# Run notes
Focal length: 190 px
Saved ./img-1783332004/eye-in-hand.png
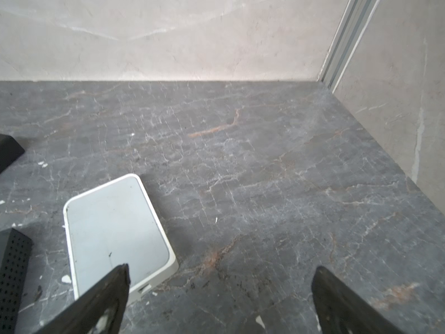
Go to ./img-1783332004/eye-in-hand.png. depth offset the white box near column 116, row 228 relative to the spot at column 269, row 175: -7.6 centimetres
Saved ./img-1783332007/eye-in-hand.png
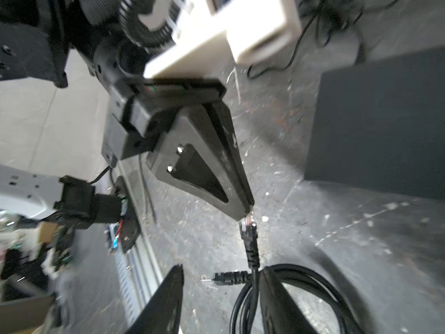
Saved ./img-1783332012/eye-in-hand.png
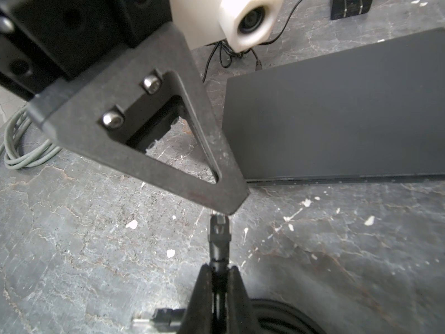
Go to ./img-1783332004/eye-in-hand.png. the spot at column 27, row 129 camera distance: 27.0 centimetres
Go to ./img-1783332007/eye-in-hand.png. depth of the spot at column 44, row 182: 32.2 centimetres
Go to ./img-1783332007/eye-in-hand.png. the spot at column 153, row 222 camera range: 37.1 centimetres
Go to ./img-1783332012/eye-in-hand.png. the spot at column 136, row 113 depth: 8.1 centimetres
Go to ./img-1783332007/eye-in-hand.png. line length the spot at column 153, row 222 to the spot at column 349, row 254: 32.6 centimetres
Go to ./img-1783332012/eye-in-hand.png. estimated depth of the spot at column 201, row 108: 8.4 centimetres
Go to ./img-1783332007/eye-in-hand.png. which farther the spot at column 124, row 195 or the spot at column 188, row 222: the spot at column 124, row 195
